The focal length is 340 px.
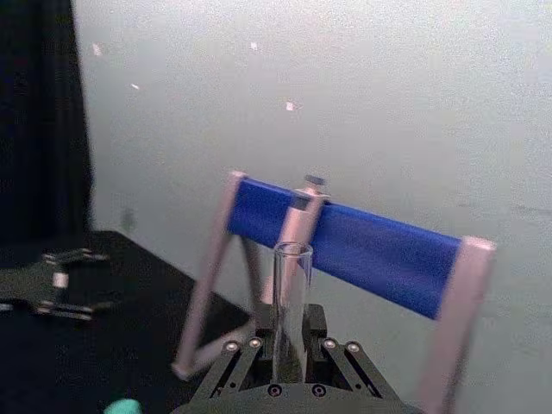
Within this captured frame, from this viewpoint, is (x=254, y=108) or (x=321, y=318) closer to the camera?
(x=321, y=318)

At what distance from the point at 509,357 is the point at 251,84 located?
0.485m

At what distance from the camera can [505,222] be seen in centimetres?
34.0

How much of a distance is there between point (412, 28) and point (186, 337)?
46.5 cm

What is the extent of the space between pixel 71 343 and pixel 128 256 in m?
0.304

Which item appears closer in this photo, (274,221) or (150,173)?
(274,221)

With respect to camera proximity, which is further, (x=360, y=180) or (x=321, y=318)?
(x=360, y=180)

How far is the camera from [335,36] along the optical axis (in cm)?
42.7

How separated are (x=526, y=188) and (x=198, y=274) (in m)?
0.577

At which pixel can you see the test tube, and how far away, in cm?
(292, 305), 13.8 cm

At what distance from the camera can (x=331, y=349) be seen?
132 mm

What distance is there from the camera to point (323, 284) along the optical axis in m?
0.501

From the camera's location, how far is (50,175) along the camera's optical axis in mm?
926

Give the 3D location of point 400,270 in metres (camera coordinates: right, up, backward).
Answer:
(0.110, -0.055, -0.293)

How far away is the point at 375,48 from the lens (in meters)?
0.397

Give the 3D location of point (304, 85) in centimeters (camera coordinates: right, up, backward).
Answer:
(4.3, 16.8, -46.8)

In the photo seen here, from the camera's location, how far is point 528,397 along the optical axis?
0.349m

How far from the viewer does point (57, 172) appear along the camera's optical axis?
3.017 ft
